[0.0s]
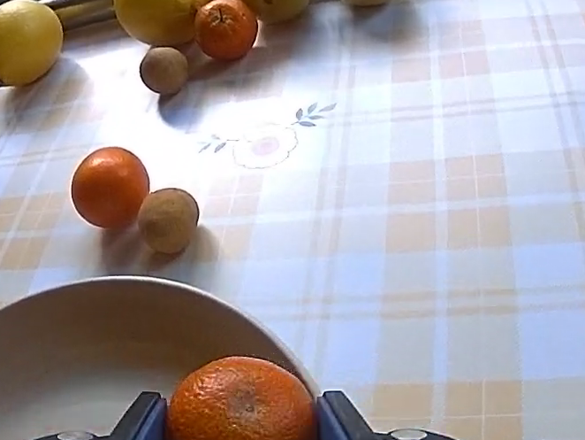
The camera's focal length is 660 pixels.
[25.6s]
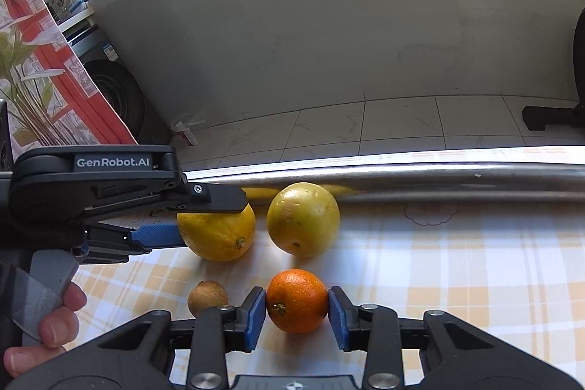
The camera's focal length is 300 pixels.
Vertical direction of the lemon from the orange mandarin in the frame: up
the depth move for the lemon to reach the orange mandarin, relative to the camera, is closer
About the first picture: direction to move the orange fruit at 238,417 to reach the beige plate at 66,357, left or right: left
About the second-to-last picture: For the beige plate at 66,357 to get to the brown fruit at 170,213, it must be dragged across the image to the right.
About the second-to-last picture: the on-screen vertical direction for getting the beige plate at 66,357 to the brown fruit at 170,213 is up
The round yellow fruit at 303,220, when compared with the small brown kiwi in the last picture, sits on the right.
